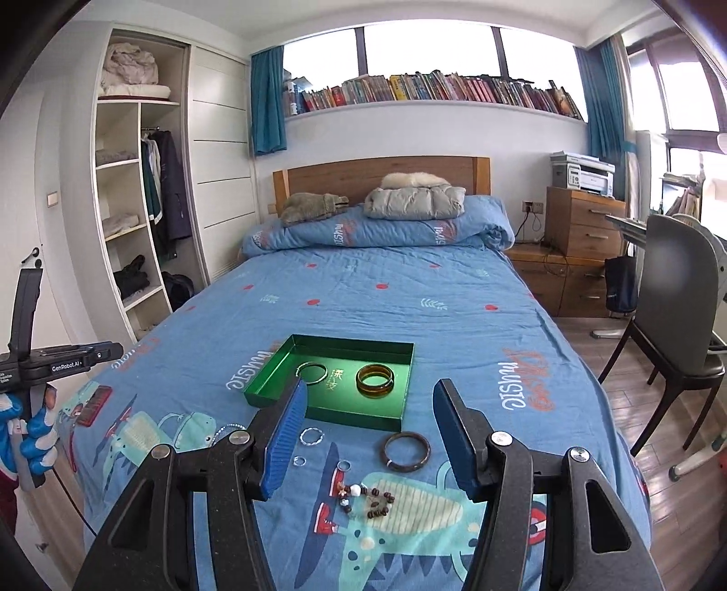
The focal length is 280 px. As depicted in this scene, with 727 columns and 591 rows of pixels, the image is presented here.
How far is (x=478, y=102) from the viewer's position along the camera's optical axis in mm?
1427

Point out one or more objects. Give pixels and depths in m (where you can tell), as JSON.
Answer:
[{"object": "black chair", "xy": [673, 327]}, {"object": "beaded bracelet", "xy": [370, 500]}, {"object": "green tray", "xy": [273, 371], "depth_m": 0.577}, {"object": "wardrobe", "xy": [136, 204]}, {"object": "twisted silver ring", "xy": [311, 437]}, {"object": "dark bangle", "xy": [405, 451]}]

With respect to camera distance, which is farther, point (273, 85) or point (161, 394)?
point (273, 85)

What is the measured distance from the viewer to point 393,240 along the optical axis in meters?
1.45

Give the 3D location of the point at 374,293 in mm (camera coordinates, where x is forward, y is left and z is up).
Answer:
(948, -13, 57)

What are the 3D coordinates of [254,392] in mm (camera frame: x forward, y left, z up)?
(508, 230, -164)

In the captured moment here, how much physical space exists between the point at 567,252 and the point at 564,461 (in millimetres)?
1838

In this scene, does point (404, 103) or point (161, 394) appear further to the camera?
point (404, 103)

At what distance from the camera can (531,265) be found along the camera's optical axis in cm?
148.5

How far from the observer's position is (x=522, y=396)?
0.46 m

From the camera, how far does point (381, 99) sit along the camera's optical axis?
1.56 m

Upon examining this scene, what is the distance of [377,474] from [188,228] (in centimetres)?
172.3

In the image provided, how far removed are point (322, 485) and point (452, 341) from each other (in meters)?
0.45

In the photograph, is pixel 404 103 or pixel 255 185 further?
pixel 255 185

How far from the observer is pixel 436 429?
0.42 metres

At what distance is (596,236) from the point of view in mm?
1306

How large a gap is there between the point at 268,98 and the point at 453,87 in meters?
1.37

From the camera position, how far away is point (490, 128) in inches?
58.95
